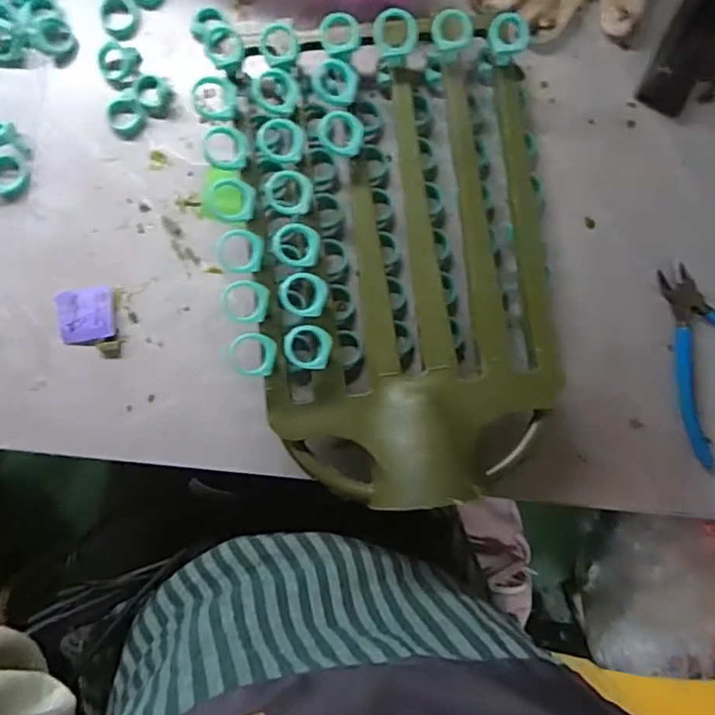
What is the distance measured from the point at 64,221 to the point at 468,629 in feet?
1.271

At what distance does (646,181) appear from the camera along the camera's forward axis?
0.471 metres

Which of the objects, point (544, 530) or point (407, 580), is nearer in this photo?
point (407, 580)

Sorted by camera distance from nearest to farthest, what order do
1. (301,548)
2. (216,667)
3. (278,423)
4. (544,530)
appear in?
(216,667)
(278,423)
(301,548)
(544,530)

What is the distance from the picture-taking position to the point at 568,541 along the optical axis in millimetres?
1190

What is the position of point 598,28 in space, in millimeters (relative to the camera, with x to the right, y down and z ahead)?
(189, -258, 465)

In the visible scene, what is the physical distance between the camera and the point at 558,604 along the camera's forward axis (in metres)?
1.168

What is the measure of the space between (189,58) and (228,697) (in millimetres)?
421

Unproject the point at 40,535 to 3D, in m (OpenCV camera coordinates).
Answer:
(-0.568, 0.319, 1.069)

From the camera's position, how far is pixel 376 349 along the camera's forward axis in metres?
0.397

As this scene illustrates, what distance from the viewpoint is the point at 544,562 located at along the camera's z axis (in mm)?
1190

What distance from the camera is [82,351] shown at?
42.3 centimetres

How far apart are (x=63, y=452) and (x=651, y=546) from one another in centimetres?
82.4

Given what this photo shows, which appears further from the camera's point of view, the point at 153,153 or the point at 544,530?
the point at 544,530

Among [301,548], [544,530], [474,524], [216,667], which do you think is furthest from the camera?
[544,530]

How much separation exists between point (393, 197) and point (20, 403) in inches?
11.98

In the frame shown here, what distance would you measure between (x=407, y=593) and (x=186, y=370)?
0.714ft

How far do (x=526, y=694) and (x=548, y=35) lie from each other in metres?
0.440

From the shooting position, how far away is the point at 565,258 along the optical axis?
17.84 inches

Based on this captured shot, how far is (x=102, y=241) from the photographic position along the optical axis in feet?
1.417

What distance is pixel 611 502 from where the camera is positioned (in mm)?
450

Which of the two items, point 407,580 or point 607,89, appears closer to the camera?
point 407,580

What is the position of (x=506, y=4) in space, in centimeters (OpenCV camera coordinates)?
(11.3, -26.9, 45.2)
